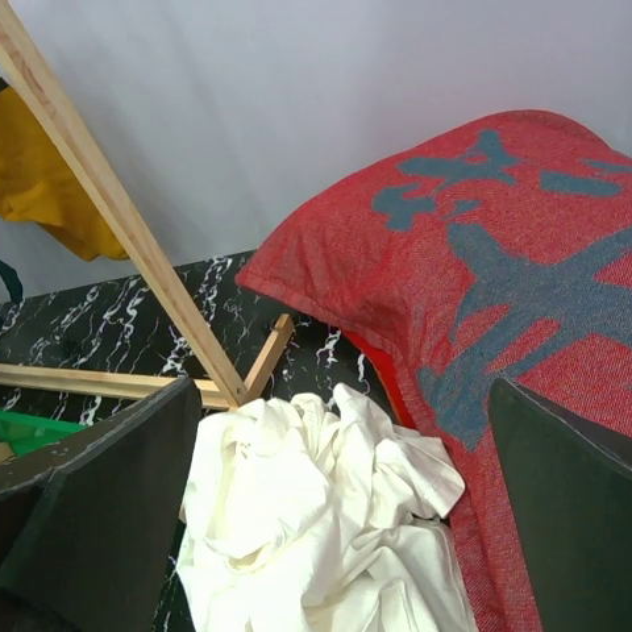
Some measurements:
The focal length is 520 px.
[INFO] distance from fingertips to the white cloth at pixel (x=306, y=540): 23.2 cm
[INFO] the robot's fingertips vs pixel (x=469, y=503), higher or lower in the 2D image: higher
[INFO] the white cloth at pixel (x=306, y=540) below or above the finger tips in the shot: below
